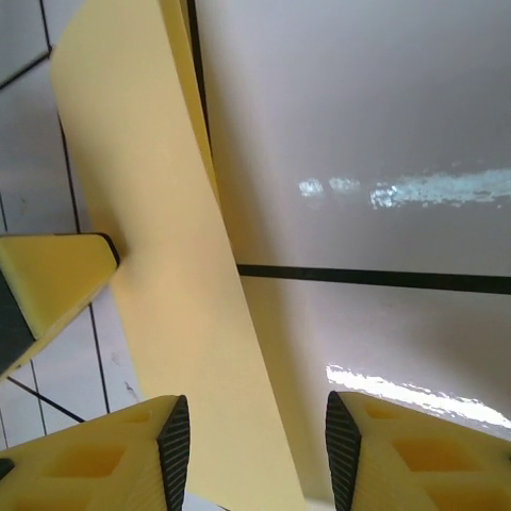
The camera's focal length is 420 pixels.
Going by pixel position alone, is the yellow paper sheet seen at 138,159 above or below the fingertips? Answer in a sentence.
In the picture, the yellow paper sheet seen at 138,159 is above the fingertips.

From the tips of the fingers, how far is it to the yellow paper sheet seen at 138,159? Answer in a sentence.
The distance from the fingertips to the yellow paper sheet seen at 138,159 is 10.7 centimeters.

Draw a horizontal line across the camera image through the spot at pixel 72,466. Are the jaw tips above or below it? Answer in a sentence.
The jaw tips appear above the spot at pixel 72,466 in the camera image.

